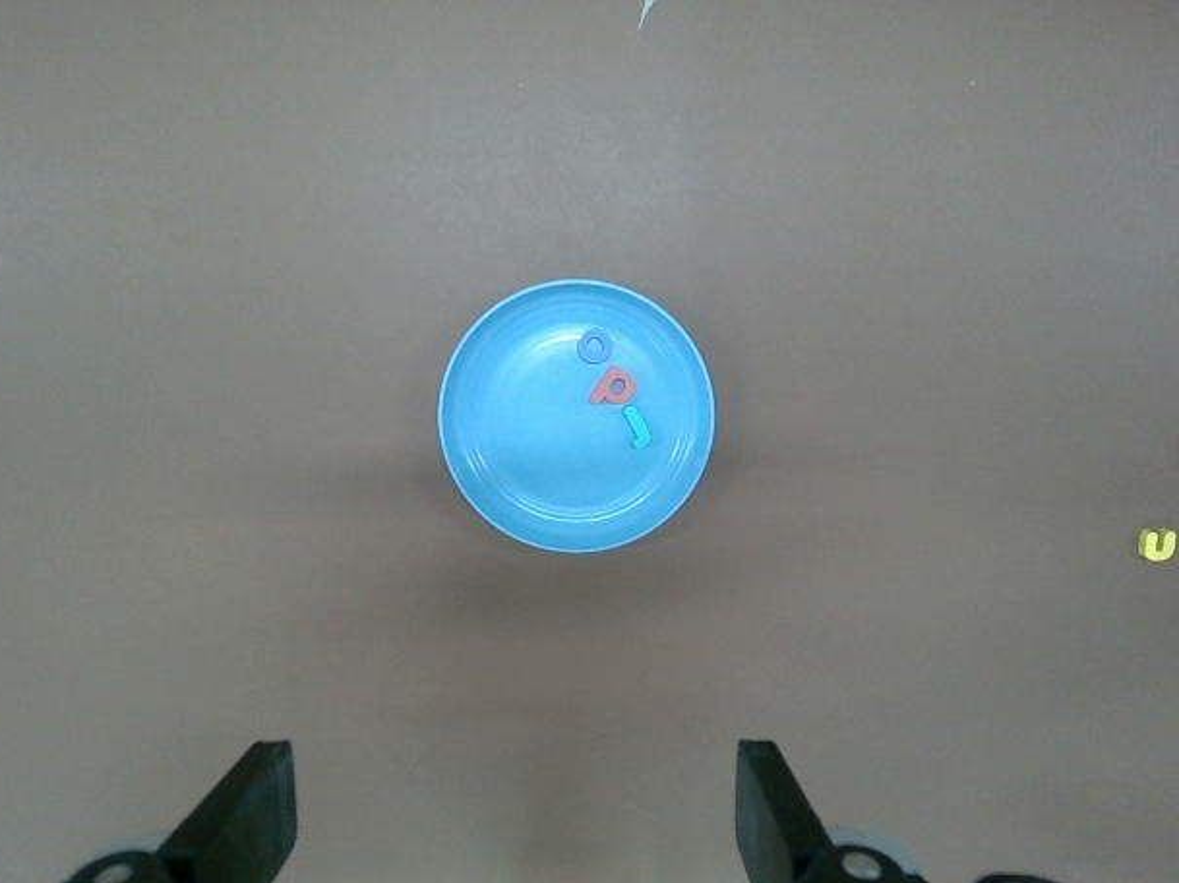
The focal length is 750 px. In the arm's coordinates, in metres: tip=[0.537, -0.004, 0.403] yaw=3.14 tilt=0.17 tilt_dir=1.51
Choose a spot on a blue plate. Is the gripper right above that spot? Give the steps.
Blue plate: pixel (579, 395)
Spot straight below the gripper: (555, 419)
Error right in the image ~ 0.018 m
Error up in the image ~ 0.017 m
Image right, in the arm's axes = (cos(yaw), sin(yaw)) = (cos(3.14), sin(3.14)) = (-1.000, 0.002)
Image up, in the arm's axes = (-sin(yaw), cos(yaw)) = (-0.002, -1.000)
Move = error right * image right + error up * image up = 0.018 * (-1.000, 0.002) + 0.017 * (-0.002, -1.000) = (-0.018, -0.017) m
Goal = tip + move = (0.537, -0.004) + (-0.018, -0.017) = (0.519, -0.021) m
Length of the move = sqrt((-0.018)**2 + (-0.017)**2) = 0.025 m
Lined up (within 0.02 m)? 0.025 >= 0.02, so no
